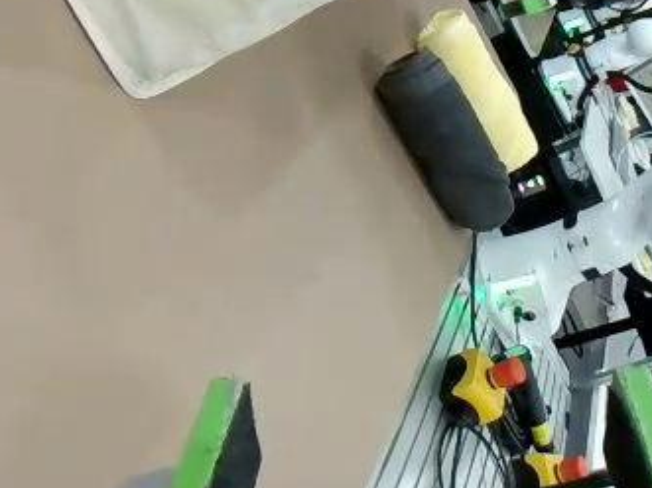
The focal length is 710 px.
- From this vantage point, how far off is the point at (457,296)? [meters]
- The depth is 1.058 m.
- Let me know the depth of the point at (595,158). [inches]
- I'd estimate 88.4 in.
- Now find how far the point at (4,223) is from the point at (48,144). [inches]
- Roughly 2.3 in.
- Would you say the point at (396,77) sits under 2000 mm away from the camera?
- yep
